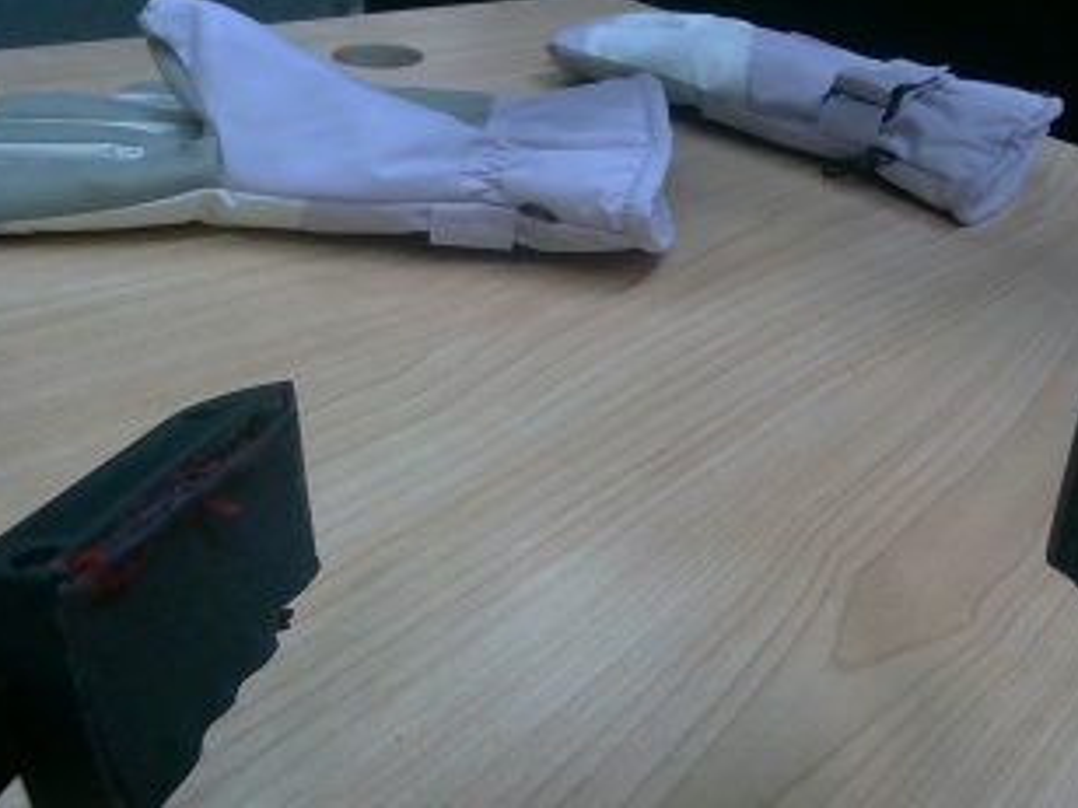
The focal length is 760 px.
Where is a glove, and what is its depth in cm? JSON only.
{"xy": [922, 127], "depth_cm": 31.3}
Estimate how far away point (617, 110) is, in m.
0.257
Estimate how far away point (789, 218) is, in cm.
30.5
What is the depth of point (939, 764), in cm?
13.2
